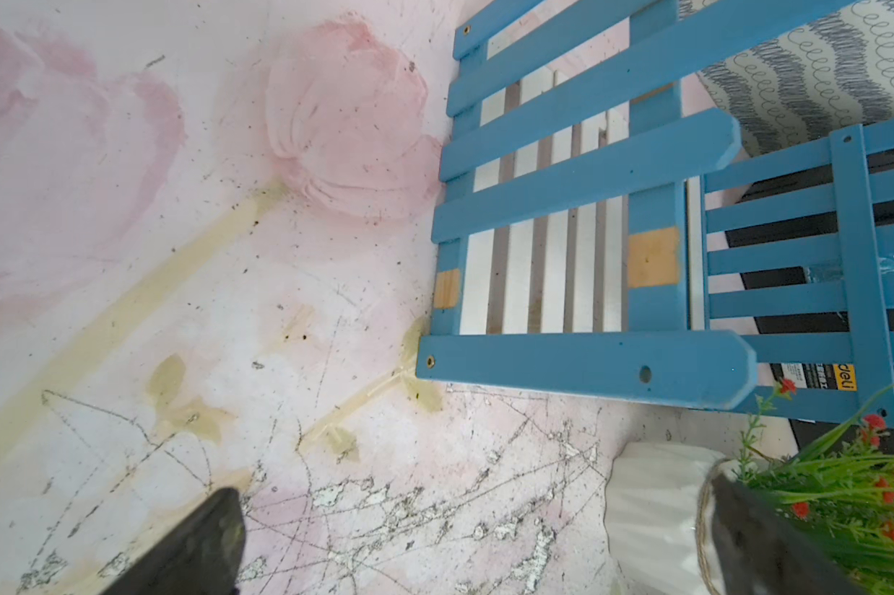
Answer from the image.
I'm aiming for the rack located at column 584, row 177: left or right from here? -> Right.
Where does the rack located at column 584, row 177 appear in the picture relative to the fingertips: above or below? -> Above.
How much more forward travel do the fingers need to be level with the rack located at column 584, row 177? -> 5.0 in.
